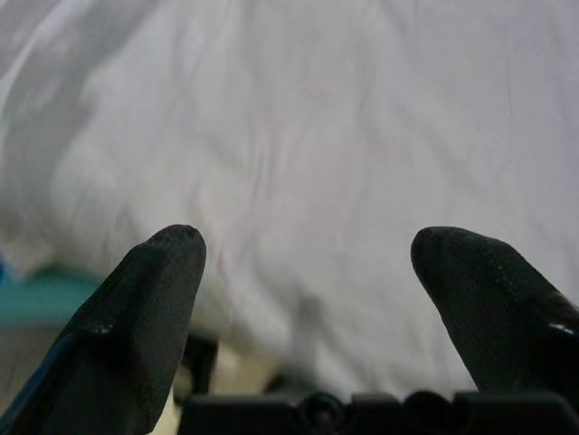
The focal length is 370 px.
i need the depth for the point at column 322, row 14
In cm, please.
Depth: 29.2cm.
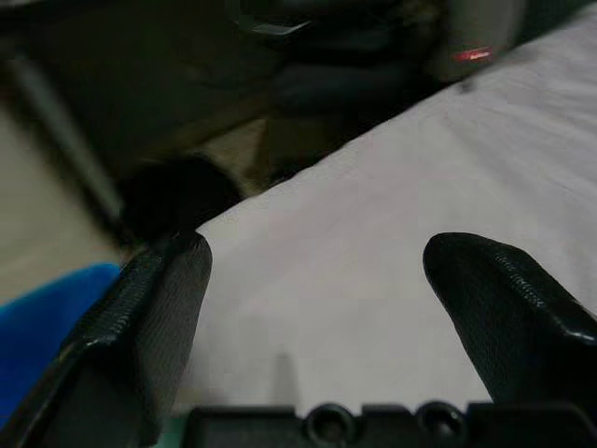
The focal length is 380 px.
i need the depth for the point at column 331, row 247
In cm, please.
Depth: 38.2cm.
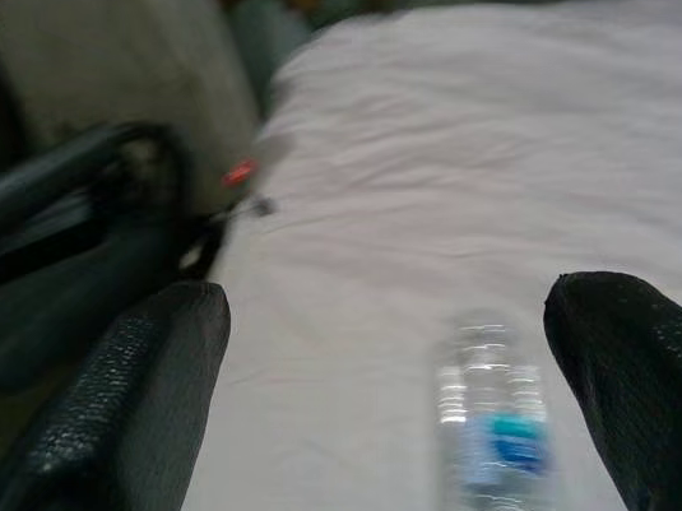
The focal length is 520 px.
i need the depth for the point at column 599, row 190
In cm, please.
Depth: 50.3cm.
